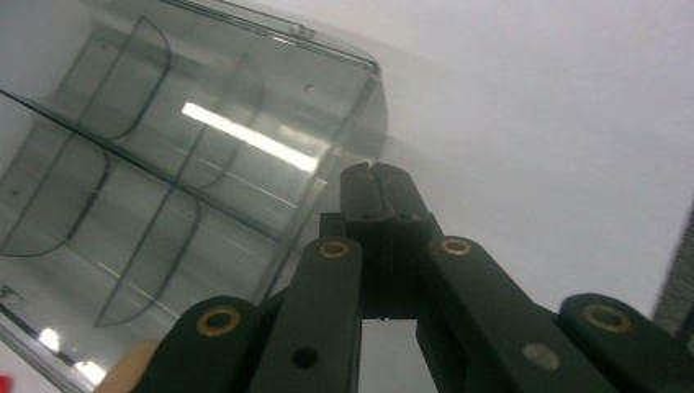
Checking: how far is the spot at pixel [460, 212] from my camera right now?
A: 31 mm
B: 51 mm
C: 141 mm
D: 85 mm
C
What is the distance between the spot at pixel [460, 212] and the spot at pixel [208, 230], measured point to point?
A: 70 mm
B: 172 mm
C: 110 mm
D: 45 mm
C
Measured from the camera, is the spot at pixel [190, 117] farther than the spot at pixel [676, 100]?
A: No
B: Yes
B
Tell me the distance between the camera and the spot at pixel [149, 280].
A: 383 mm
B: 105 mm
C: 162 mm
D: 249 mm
C
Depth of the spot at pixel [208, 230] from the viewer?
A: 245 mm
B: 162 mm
B
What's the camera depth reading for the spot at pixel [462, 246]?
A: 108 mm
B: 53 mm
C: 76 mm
C
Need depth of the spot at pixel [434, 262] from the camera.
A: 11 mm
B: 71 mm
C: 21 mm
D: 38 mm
B
